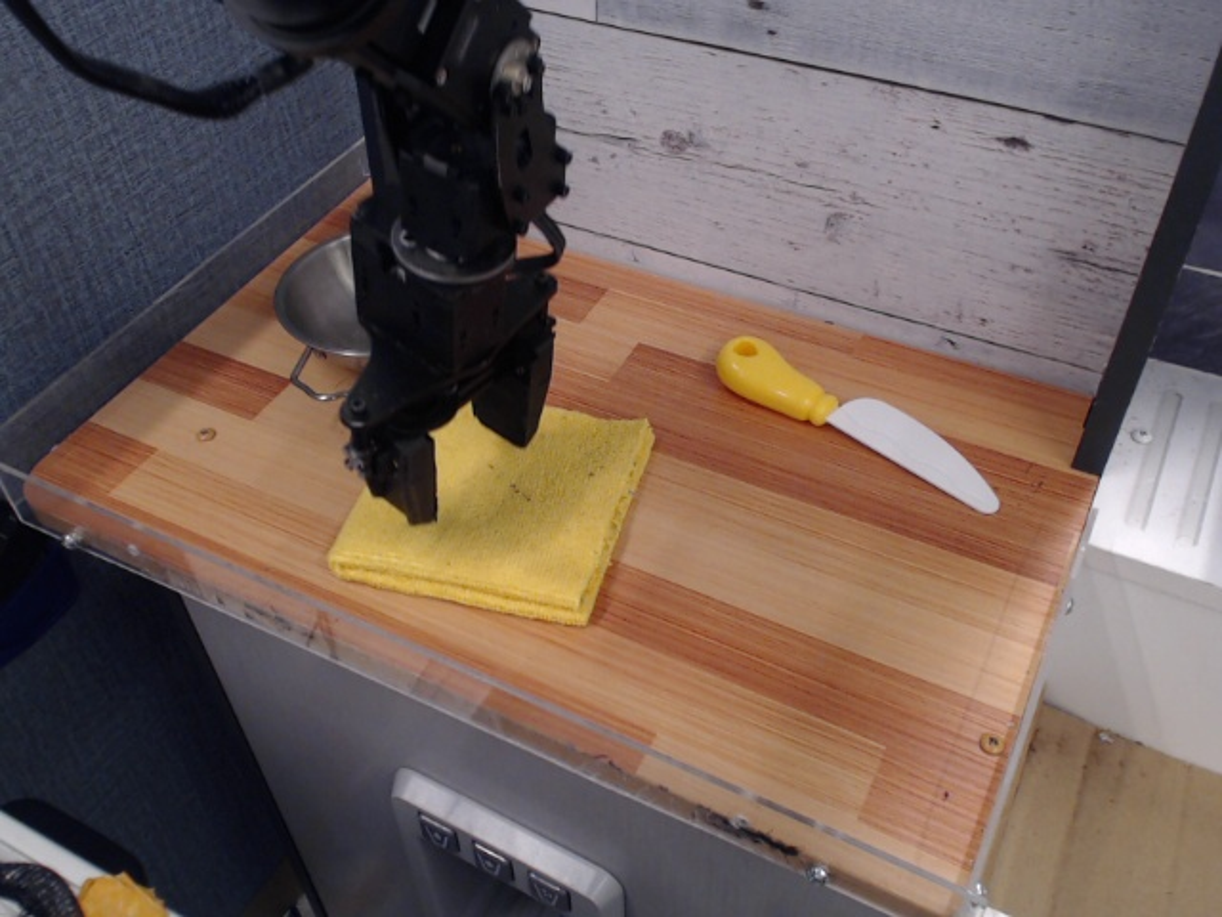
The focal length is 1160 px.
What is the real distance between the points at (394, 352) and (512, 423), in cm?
7.5
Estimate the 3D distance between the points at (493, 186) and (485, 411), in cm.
13.4
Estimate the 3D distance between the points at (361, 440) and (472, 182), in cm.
9.7
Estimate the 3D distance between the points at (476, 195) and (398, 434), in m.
0.090
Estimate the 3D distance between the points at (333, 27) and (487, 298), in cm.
14.4
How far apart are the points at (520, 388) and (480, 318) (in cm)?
5.9
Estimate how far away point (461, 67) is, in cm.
29.8
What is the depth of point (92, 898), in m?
0.258
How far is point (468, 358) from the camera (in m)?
0.395
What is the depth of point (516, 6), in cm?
31.0
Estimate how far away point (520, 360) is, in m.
0.432
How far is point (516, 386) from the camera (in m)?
0.444
